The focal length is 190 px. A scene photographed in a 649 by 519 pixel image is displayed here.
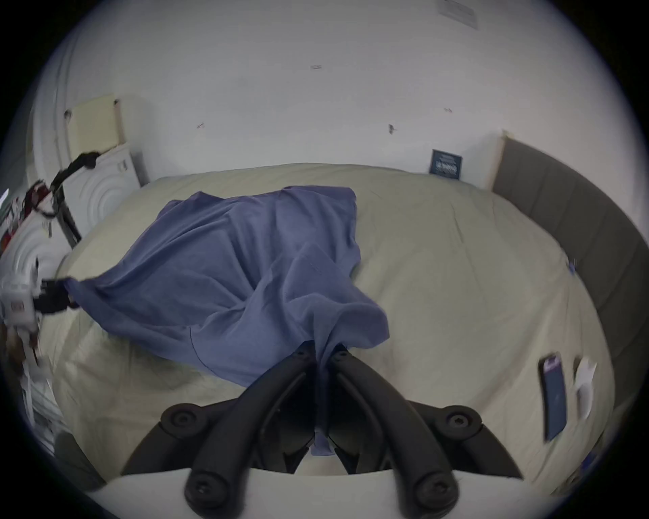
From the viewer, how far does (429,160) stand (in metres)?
0.775

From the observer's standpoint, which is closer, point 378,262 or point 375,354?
point 375,354

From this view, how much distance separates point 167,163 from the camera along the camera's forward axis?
87.2 centimetres

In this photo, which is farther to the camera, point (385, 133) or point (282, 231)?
point (385, 133)

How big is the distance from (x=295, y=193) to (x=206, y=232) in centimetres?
20.8

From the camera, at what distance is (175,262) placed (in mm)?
284

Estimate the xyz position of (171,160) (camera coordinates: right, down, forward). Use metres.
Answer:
(-0.975, -0.634, 0.861)

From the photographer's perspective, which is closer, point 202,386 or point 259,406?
point 259,406

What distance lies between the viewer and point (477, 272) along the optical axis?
28.4cm

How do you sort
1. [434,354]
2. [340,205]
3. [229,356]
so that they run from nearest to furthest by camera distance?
1. [229,356]
2. [434,354]
3. [340,205]

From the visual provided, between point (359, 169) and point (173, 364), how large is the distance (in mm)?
818

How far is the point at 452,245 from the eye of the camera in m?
0.342

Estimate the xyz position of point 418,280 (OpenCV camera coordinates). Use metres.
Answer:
(0.147, 0.032, 0.277)

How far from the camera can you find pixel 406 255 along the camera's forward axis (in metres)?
0.320

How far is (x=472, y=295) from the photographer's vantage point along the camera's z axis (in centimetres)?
25.0

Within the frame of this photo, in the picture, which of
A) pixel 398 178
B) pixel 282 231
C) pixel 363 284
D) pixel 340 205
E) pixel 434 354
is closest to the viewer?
pixel 434 354

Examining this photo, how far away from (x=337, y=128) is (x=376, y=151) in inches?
8.23

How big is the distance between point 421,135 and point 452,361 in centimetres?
92.9

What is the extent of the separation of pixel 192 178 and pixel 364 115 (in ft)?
2.847

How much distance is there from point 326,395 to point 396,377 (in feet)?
0.451

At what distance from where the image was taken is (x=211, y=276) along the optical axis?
0.861ft

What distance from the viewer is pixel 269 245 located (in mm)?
308

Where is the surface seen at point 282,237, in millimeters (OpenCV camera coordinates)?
(-72, -39, 319)
